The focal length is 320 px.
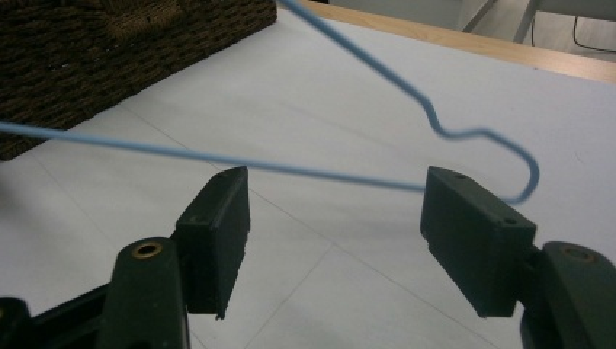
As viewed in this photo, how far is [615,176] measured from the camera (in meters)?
0.227

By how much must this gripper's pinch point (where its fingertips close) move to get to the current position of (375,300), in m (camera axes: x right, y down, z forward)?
(0.030, 0.065, 0.066)

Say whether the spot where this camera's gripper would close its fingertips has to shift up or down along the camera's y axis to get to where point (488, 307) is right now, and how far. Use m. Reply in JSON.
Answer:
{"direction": "down", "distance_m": 0.024}

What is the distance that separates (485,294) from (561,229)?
0.177 meters

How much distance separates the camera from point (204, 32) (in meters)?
0.382

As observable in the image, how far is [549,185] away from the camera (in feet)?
0.740

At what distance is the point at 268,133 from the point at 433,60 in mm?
215

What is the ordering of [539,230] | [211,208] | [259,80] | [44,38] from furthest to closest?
[259,80]
[44,38]
[539,230]
[211,208]

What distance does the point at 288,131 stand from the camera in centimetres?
28.8

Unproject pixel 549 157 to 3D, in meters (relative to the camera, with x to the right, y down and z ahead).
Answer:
(0.189, -0.013, 0.244)

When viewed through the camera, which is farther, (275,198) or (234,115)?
(234,115)

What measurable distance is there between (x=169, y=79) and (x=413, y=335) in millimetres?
356

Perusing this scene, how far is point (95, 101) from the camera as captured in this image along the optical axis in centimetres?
31.9

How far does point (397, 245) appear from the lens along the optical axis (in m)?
0.201

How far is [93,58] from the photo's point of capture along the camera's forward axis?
30.6 centimetres

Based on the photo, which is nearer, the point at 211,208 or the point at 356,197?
the point at 211,208

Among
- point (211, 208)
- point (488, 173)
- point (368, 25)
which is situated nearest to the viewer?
point (211, 208)

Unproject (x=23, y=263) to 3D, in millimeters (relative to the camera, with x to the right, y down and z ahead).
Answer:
(-190, 60, 210)

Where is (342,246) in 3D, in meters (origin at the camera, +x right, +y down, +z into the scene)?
(0.022, 0.047, 0.203)

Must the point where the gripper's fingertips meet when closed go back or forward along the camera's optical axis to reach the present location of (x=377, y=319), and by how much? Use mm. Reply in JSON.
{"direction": "forward", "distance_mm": 59}

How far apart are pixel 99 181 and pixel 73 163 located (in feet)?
0.136

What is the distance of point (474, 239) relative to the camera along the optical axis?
76 mm

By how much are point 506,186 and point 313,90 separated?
7.79 inches

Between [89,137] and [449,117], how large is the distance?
333mm

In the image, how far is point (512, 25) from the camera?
1.798 m

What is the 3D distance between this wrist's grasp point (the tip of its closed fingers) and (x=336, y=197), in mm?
121

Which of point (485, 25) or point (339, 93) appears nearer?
point (339, 93)
